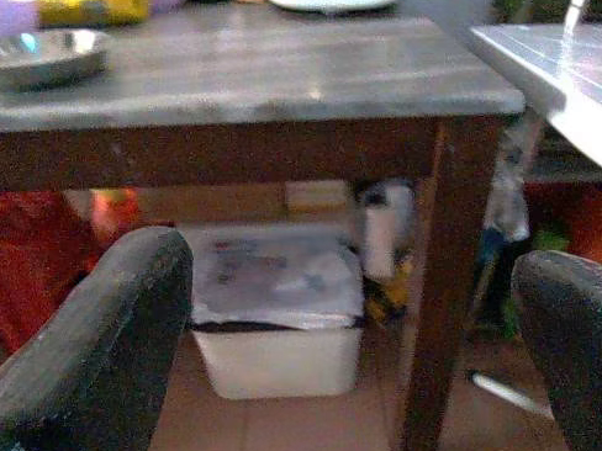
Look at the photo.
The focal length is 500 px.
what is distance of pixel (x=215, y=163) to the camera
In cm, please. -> 47.2 cm.
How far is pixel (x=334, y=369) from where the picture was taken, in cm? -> 93.1 cm.
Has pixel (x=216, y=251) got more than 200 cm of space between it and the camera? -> No.
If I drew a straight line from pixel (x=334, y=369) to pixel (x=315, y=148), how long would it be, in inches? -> 23.0 in.
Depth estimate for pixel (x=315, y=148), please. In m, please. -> 0.460 m.
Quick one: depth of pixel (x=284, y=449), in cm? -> 90.3 cm.
